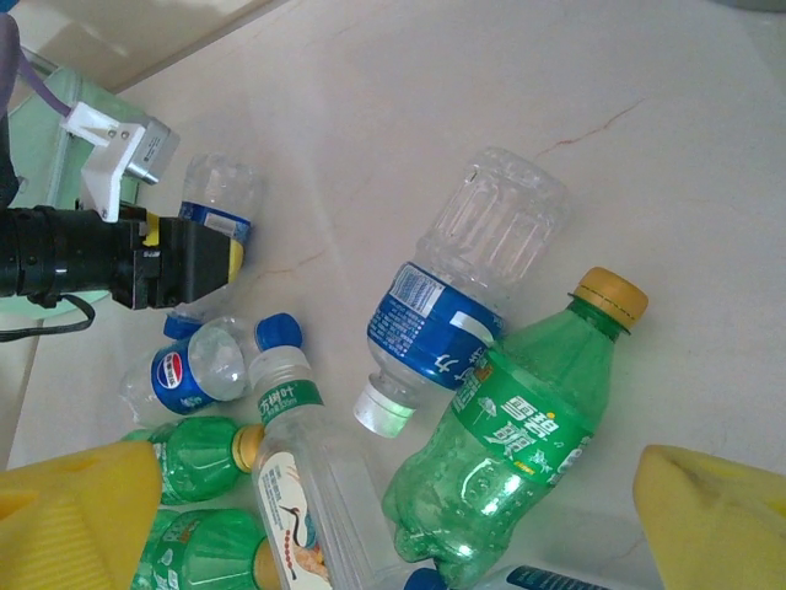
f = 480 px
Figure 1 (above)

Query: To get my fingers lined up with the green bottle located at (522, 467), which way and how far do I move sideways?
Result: 5.3 cm to the right
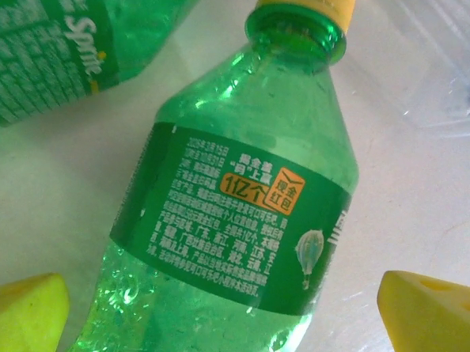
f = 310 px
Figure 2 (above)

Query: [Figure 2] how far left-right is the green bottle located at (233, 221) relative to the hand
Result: 0.2 cm to the right
